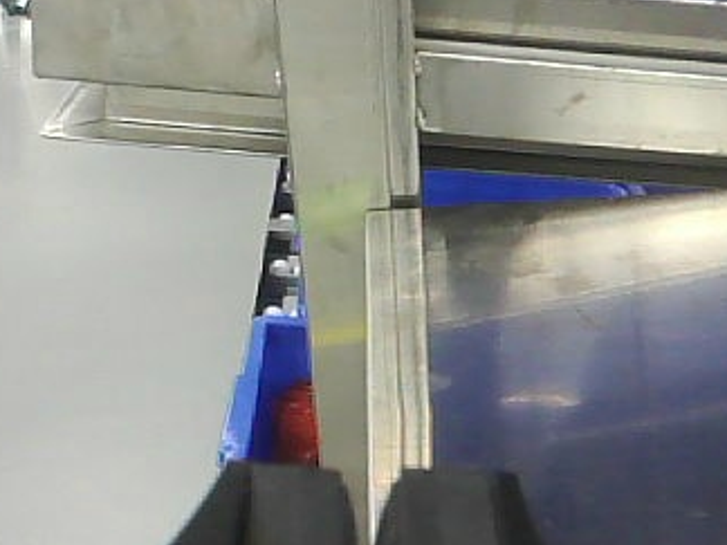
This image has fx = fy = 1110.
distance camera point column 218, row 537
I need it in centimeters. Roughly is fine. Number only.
10
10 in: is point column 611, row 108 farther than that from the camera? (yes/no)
Yes.
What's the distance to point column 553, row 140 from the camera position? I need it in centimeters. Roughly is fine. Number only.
55
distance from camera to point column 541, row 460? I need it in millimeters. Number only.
354
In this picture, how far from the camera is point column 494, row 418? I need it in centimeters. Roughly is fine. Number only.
38
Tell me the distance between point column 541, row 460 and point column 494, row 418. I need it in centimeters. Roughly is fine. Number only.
3
